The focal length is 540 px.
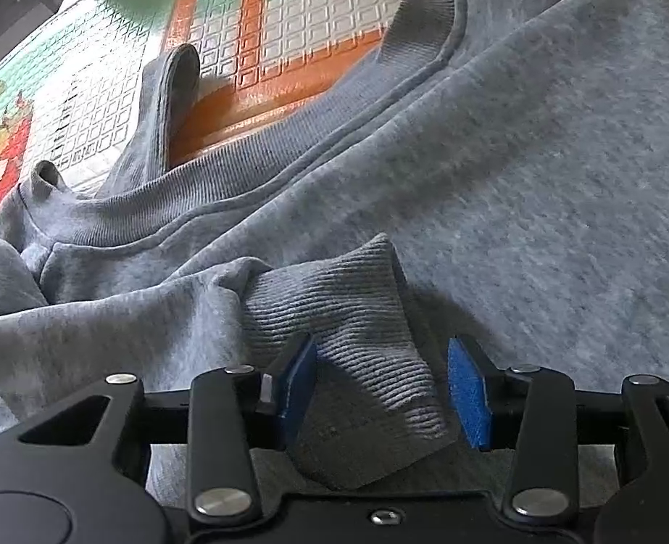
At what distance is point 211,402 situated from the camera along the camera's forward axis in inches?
3.43

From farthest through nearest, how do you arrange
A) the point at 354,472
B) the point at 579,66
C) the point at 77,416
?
the point at 579,66, the point at 354,472, the point at 77,416

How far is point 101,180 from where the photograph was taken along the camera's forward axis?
0.371 m

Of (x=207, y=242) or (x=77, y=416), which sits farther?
(x=207, y=242)

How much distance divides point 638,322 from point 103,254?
0.272 metres

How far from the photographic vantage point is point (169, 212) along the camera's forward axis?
28.2 centimetres

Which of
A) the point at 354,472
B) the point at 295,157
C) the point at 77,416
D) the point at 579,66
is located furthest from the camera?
the point at 295,157

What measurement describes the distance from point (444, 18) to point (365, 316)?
0.174m

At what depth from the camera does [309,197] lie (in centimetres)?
23.9

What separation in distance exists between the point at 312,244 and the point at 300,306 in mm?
67

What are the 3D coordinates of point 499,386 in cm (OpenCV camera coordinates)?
(3.0, 2.1, 9.5)

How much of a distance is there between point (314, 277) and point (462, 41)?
0.504 feet

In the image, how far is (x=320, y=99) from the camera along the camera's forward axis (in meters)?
0.275

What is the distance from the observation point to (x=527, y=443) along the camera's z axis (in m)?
0.070

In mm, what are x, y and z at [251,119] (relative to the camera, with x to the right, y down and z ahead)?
(-51, -92, 320)

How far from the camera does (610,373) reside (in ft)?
0.537

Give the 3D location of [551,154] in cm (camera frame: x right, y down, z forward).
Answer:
(8.5, -4.6, 19.8)

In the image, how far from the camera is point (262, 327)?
172 mm

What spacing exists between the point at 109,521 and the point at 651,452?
0.229 feet

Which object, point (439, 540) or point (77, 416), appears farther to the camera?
point (77, 416)

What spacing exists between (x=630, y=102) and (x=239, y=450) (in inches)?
7.45

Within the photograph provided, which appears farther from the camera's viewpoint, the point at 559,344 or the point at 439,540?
the point at 559,344

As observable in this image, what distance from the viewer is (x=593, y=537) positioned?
0.051m
